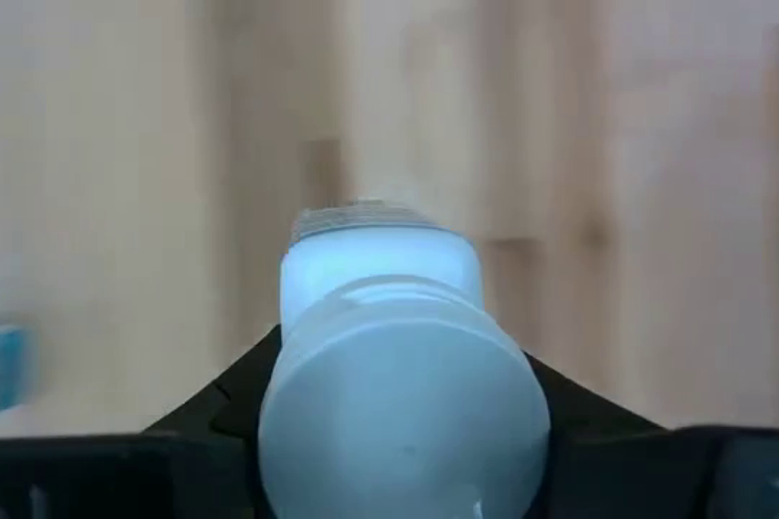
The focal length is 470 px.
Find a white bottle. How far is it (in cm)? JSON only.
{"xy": [404, 424], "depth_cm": 6.3}
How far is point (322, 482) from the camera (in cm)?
6.3
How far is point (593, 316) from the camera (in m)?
0.311
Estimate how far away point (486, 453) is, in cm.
6.3
